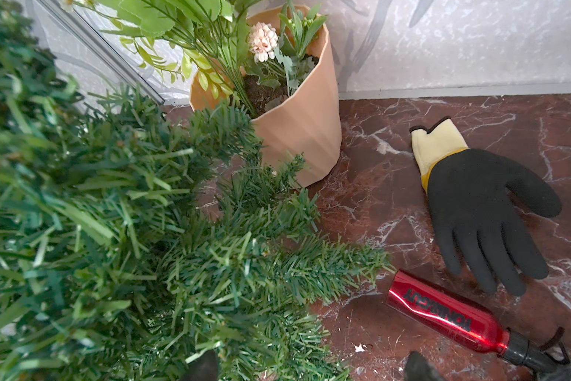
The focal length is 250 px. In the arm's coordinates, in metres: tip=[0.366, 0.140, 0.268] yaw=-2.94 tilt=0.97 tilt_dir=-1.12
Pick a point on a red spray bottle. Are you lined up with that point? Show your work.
Red spray bottle: at (445, 314)
Where the gripper would land if lowered vertically: (380, 355)
Gap right in the picture ≈ 0.078 m
Gap up in the picture ≈ 0.037 m
Picture right, in the arm's axes = (cos(yaw), sin(yaw)) = (cos(-2.94), sin(-2.94)) = (-0.980, -0.200)
Picture up, in the arm's axes = (-sin(yaw), cos(yaw)) = (0.200, -0.980)
Move = gap right × picture right + gap up × picture up = 0.078 × (-0.980, -0.200) + 0.037 × (0.200, -0.980) = (-0.069, -0.052) m
New position = tip + move = (0.366, 0.140) + (-0.069, -0.052) = (0.297, 0.088) m
Distance to move = √((-0.069)² + (-0.052)²) = 0.086 m
Lined up (within 0.02 m)? 0.086 ≥ 0.02, so no
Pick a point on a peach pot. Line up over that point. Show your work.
Peach pot: at (299, 122)
Where the gripper would land if lowered vertically: (380, 355)
Gap right in the picture ≈ -0.051 m
Gap up in the picture ≈ 0.235 m
Picture right, in the arm's axes = (cos(yaw), sin(yaw)) = (cos(-2.94), sin(-2.94)) = (-0.980, -0.200)
Picture up, in the arm's axes = (-sin(yaw), cos(yaw)) = (0.200, -0.980)
Move = gap right × picture right + gap up × picture up = -0.051 × (-0.980, -0.200) + 0.235 × (0.200, -0.980) = (0.097, -0.220) m
New position = tip + move = (0.366, 0.140) + (0.097, -0.220) = (0.463, -0.080) m
Distance to move = √(0.097² + (-0.220)²) = 0.240 m
Lined up before the move (within 0.02 m)? 0.240 ≥ 0.02, so no
